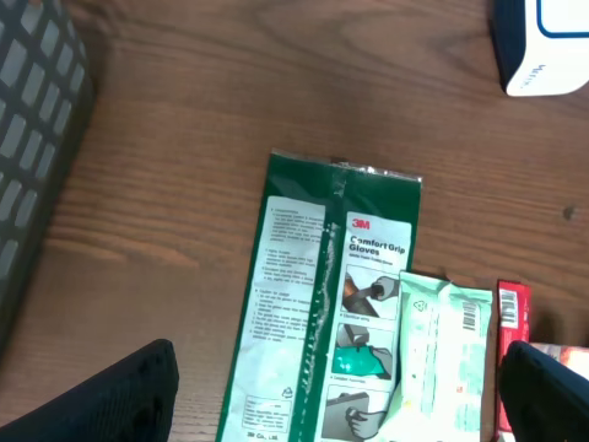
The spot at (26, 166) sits 281 millimeters from the camera.
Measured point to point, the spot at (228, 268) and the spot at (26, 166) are 156 millimeters apart.
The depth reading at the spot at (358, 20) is 404 millimeters.
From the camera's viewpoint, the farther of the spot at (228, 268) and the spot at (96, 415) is the spot at (228, 268).
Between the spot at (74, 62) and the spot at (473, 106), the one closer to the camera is the spot at (74, 62).
